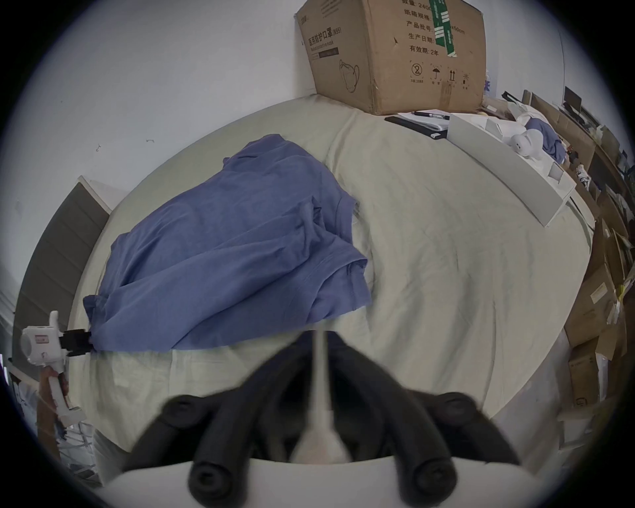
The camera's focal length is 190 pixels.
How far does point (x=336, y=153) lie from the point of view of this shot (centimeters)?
30.5 cm
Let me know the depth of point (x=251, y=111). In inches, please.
29.3 in
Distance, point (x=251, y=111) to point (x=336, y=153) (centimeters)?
79.5 cm
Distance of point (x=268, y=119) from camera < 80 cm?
Yes
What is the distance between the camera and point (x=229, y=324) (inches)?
6.9 in
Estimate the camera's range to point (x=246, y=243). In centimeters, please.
21.8 cm
